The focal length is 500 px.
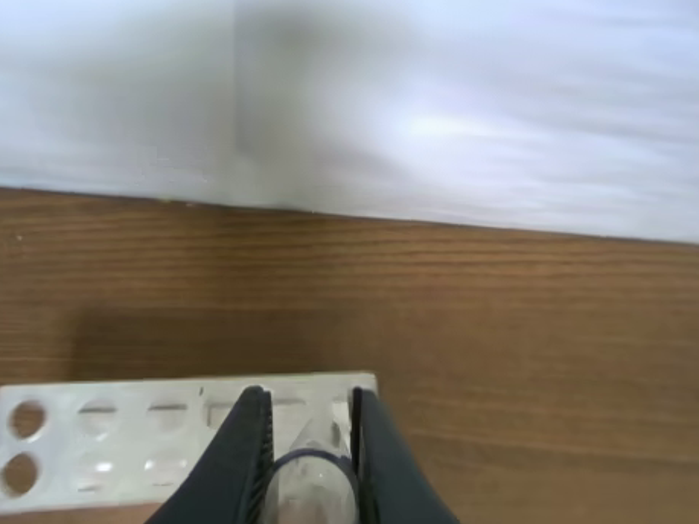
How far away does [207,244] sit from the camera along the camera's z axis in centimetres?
35.4

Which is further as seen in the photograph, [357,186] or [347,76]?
[357,186]

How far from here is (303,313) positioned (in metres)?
0.35

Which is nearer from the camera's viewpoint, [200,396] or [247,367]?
[200,396]

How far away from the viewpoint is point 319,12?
22.9 centimetres

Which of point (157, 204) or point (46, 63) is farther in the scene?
point (157, 204)

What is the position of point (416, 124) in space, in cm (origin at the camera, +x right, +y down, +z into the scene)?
(3.9, -8.2, 30.1)

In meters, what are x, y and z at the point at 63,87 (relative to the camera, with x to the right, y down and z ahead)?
(-0.158, -0.096, 0.263)

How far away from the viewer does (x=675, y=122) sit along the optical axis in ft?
1.00

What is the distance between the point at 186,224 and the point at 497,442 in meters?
0.27

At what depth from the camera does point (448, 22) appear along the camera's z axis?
0.777 feet

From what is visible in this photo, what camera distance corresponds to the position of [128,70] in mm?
254

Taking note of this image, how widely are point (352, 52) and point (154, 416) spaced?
0.20m

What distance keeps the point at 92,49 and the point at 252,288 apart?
17.6 centimetres

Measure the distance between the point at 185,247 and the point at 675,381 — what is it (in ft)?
1.24

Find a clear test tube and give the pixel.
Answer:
(311, 488)

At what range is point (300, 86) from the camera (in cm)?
27.0

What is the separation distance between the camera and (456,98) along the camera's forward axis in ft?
0.93
